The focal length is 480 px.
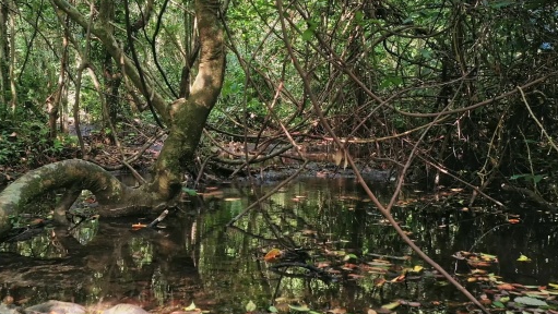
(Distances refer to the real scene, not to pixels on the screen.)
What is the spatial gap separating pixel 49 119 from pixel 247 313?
7327mm

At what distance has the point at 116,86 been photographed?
10.5 meters

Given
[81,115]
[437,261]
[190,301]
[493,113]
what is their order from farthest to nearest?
[81,115] → [493,113] → [437,261] → [190,301]

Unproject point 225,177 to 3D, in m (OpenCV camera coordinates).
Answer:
(-0.97, 0.37, 8.63)

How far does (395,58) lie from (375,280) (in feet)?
13.8

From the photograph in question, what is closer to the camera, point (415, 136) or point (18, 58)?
point (415, 136)

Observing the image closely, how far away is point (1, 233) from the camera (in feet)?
13.4

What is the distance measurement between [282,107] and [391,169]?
12.2 feet

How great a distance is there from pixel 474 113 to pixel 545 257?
241 centimetres

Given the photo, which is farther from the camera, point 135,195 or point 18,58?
point 18,58

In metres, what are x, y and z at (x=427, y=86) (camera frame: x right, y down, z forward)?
(1.60, -0.76, 5.11)

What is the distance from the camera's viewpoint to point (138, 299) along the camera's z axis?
3.14m

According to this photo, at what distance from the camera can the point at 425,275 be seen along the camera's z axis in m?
3.55

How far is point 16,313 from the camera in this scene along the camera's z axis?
261 centimetres

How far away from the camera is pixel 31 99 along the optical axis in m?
9.85

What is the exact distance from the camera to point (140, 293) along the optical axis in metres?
3.24

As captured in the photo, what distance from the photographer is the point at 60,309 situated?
2.76 m

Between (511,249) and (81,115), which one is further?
(81,115)

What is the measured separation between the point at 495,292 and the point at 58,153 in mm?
7925

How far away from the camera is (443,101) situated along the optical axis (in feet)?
20.2

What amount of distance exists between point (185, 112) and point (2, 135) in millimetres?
4964

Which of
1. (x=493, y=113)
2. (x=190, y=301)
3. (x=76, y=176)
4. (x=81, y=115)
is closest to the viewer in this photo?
(x=190, y=301)

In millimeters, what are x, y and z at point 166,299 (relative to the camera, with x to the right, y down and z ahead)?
(-737, 935, 3126)
